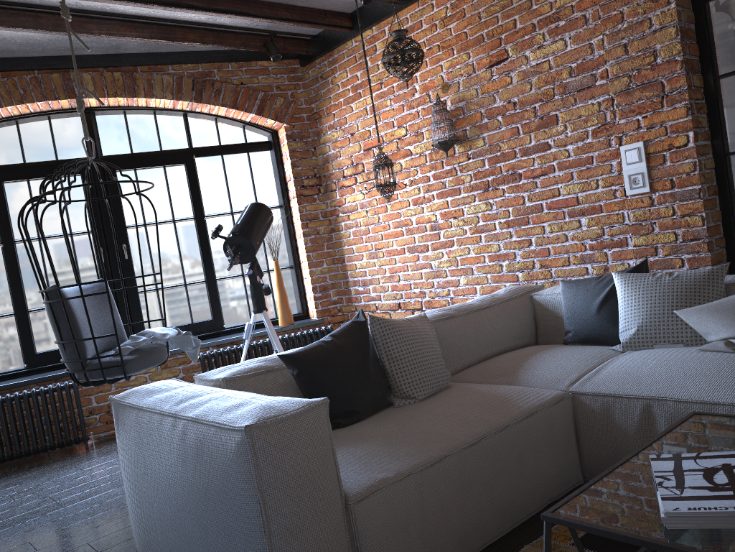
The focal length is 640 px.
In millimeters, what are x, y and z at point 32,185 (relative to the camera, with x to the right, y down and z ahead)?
(-20081, -5650, 38172)

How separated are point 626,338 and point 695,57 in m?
1.47

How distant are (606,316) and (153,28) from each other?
3353 millimetres

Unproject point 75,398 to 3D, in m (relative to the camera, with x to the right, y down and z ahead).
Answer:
(-2.09, 0.84, 4.54)

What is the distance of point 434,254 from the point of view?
4.44 metres

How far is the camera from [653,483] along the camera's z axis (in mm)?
1416

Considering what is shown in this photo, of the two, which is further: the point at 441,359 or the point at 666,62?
the point at 666,62

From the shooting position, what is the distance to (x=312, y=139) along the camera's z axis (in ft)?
17.2

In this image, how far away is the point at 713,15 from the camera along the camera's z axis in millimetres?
3069

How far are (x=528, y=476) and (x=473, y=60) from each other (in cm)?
268

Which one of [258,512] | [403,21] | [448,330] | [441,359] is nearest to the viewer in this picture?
[258,512]

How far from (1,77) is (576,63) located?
12.5ft

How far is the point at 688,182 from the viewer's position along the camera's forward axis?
121 inches

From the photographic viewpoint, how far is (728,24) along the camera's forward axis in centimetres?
303

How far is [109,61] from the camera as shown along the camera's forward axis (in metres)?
4.64

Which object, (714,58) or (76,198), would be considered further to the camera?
(76,198)

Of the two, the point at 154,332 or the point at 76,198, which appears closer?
the point at 154,332

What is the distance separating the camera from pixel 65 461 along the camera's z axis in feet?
13.4

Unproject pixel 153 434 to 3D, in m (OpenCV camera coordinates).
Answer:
(-0.68, 0.49, 2.01)

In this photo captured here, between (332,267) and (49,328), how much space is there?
38.2 metres

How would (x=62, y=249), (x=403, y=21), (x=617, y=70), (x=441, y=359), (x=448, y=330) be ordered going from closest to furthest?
(x=441, y=359) < (x=448, y=330) < (x=617, y=70) < (x=403, y=21) < (x=62, y=249)

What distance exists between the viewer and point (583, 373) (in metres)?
2.57

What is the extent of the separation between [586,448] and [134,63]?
409cm
